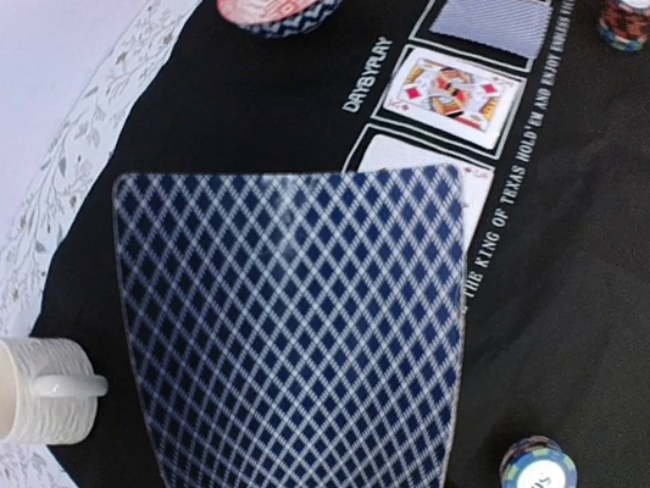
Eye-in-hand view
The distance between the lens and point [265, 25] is 28.8cm.
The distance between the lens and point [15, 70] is 35.5cm.
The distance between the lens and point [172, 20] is 41.4cm.
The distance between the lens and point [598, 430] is 19.3cm.
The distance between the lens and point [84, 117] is 42.5cm.
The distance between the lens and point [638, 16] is 20.1cm.
